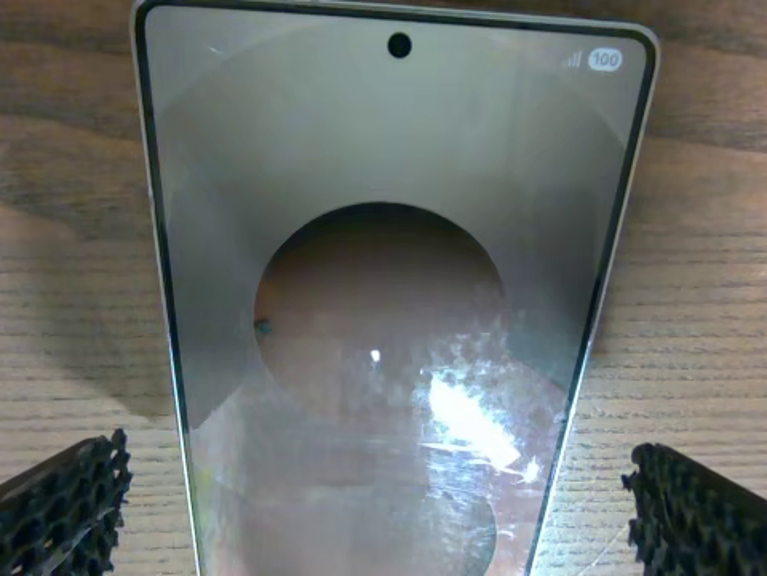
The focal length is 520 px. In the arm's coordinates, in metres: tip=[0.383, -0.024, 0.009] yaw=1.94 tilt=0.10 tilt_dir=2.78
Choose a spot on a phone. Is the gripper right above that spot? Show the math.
Phone: pixel (392, 144)
Going straight down, the gripper lands at: (381, 423)
Error right in the picture: about 0.002 m
Error up in the picture: about 0.057 m
Picture right, in the arm's axes = (cos(yaw), sin(yaw)) = (cos(1.94), sin(1.94)) = (-0.361, 0.933)
Picture up, in the arm's axes = (-sin(yaw), cos(yaw)) = (-0.933, -0.361)
Move = error right * picture right + error up * picture up = 0.002 * (-0.361, 0.933) + 0.057 * (-0.933, -0.361) = (-0.054, -0.019) m
Target = tip + move = (0.383, -0.024) + (-0.054, -0.019) = (0.329, -0.043) m
Distance to move = sqrt((-0.054)^2 + (-0.019)^2) = 0.057 m
Lined up (within 0.02 m)? 0.057 >= 0.02, so no
